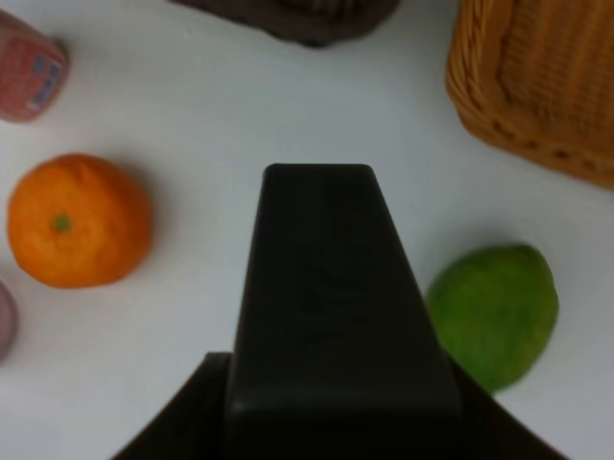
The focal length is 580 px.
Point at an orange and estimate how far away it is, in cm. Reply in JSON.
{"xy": [79, 220], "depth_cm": 29.9}
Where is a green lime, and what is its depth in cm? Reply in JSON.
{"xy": [493, 312], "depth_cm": 29.0}
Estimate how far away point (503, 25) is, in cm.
32.7
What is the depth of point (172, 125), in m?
0.35
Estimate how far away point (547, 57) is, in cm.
35.0
